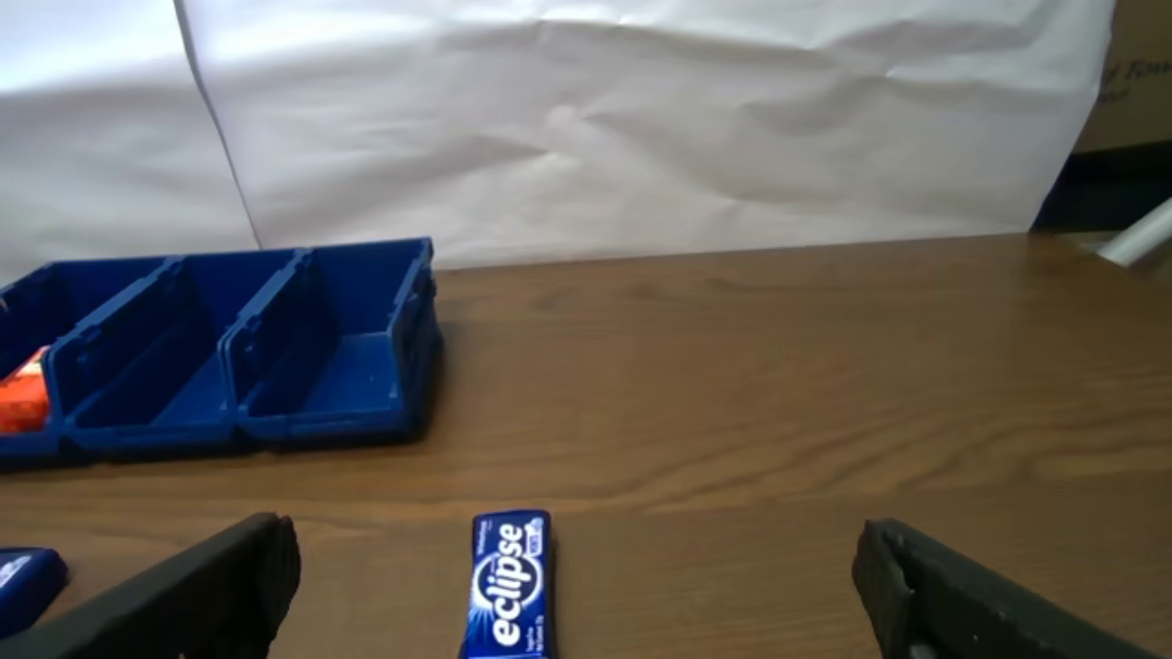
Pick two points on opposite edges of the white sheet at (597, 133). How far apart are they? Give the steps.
Real span ≈ 79.3 cm
Endpoints: (227, 133), (1079, 133)
Span in the image = 1079 − 227 = 852 px
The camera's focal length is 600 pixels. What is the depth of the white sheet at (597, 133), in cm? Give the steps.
Distance from the camera = focal length × real span ÷ span in the image = 600 × 79.3 ÷ 852 = 55.8 cm
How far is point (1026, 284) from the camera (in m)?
0.512
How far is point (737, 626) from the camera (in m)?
0.259
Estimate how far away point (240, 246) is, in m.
0.592
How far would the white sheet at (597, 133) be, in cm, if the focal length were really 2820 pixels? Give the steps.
Distance from the camera = focal length × real span ÷ span in the image = 2820 × 79.3 ÷ 852 = 262.5 cm
